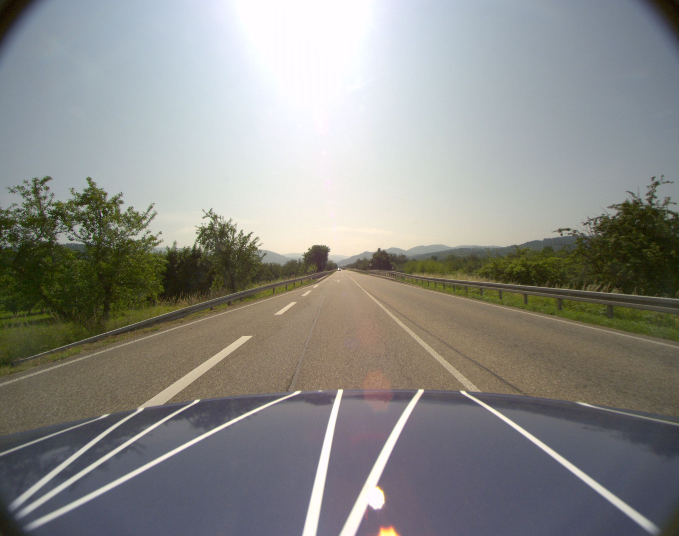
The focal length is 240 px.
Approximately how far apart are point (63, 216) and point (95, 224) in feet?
4.53

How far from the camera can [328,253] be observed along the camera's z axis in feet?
258

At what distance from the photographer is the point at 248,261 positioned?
1825 cm

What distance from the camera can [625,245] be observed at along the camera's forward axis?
37.9ft

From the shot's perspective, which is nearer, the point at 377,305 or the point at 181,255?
the point at 377,305

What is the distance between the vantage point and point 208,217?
56.8 feet

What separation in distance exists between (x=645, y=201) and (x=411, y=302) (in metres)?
12.9

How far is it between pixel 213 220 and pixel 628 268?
23802 mm

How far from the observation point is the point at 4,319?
2271 centimetres

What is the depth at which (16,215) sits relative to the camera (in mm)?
7067

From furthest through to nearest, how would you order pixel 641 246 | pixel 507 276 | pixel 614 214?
pixel 507 276 > pixel 614 214 > pixel 641 246

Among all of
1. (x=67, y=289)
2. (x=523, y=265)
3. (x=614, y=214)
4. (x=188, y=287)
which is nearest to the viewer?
(x=67, y=289)

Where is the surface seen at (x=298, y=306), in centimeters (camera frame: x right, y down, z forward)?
(-194, 164, 1094)

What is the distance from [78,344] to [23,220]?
3.97 metres

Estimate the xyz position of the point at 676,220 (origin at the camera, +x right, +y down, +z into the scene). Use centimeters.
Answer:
(1535, -230, 1089)

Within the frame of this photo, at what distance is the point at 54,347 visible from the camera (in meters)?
6.64

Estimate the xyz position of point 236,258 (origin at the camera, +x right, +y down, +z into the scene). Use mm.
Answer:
(-7594, -882, 17364)

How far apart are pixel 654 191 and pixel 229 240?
25.7 m

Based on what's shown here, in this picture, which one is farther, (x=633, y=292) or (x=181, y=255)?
(x=181, y=255)

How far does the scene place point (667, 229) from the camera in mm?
10910

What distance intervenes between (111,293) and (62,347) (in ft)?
12.0

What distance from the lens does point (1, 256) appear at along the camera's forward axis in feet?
22.5

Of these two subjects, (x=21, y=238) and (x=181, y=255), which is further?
(x=181, y=255)
